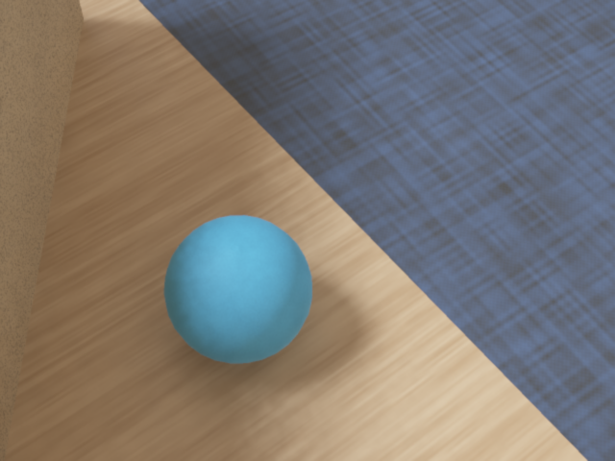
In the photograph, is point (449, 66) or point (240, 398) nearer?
point (240, 398)

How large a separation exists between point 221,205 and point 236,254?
0.283 ft

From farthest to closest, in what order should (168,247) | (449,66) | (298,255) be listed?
(449,66) → (168,247) → (298,255)

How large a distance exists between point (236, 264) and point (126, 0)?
221 millimetres

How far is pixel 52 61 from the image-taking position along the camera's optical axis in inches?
16.18

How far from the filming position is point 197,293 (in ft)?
1.06

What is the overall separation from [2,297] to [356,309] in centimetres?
14.0

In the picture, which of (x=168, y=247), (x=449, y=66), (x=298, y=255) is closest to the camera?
(x=298, y=255)

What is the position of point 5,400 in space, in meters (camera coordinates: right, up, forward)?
(-0.113, -0.064, 0.340)

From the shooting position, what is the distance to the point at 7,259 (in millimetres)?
343

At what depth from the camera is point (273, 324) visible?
12.87 inches

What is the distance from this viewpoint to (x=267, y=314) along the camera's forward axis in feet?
1.06

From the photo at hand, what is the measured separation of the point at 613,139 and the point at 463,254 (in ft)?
0.34

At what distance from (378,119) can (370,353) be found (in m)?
0.13

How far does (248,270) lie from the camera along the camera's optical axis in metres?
0.32

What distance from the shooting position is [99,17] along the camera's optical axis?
0.47 meters

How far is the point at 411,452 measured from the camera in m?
0.34

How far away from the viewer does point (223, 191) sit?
0.41m

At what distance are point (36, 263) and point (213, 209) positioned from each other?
0.260 ft

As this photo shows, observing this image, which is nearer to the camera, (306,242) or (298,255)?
(298,255)

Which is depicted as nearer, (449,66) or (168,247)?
(168,247)

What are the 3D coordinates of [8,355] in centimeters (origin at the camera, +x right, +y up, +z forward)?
(-11.3, -4.7, 34.4)

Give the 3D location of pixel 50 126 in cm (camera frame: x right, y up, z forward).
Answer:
(-11.5, 4.7, 40.7)
